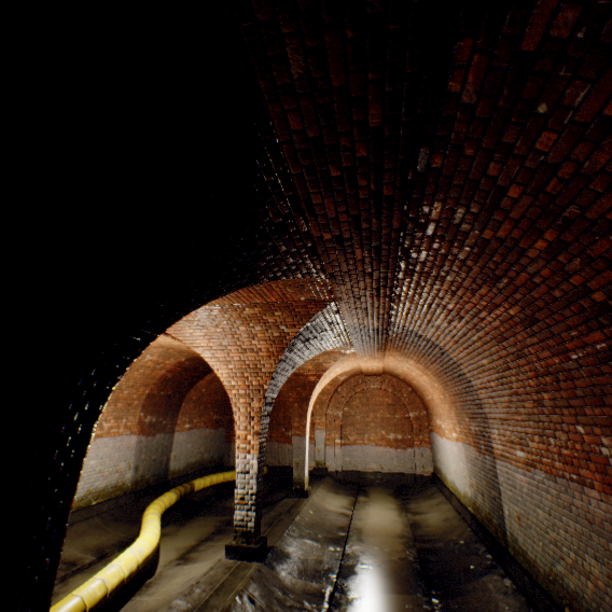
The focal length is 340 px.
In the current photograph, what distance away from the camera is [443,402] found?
35.3ft

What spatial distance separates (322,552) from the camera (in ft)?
24.9

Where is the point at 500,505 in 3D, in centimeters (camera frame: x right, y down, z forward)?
(369, 380, 669)

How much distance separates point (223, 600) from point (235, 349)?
3.89 m

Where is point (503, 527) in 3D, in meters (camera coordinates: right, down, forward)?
(3.70, 4.15, 6.59)

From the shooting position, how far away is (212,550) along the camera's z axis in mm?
7472

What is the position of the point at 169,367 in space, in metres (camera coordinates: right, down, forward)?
(-4.44, 2.01, 11.04)

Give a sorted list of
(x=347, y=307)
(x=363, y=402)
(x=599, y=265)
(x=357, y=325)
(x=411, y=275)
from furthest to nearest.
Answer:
(x=363, y=402) → (x=357, y=325) → (x=347, y=307) → (x=411, y=275) → (x=599, y=265)

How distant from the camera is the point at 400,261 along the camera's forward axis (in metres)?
4.15

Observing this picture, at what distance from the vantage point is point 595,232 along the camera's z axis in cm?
233

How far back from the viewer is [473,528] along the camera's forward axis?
8.35 metres

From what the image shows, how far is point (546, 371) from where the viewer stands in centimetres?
408

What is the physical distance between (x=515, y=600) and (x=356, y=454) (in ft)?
35.6

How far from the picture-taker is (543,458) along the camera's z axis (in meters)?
4.77

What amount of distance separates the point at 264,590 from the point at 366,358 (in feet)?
21.9

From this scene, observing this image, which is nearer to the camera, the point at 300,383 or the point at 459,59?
the point at 459,59

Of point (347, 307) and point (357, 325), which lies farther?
point (357, 325)

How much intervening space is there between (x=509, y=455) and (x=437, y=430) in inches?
288

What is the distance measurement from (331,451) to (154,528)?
9.77 m

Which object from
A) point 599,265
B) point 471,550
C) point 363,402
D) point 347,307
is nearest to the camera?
point 599,265

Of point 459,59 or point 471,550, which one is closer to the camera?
point 459,59

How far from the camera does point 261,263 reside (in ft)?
12.2

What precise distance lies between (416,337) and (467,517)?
5235mm
